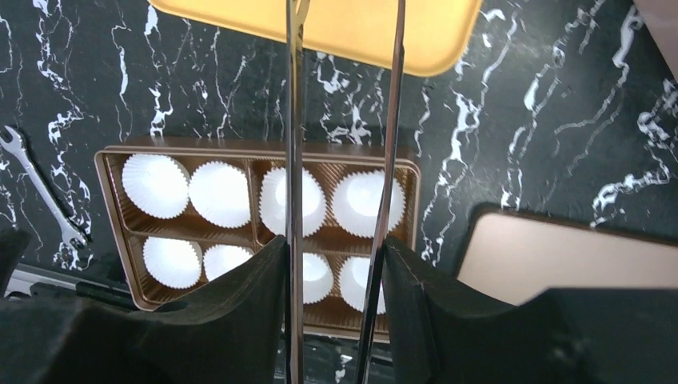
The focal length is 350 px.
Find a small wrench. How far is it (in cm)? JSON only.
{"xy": [73, 238], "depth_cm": 46.7}
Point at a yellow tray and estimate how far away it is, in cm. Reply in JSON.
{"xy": [349, 26], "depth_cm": 31.1}
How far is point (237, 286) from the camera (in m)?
0.088
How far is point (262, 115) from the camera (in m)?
0.359
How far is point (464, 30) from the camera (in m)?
0.291
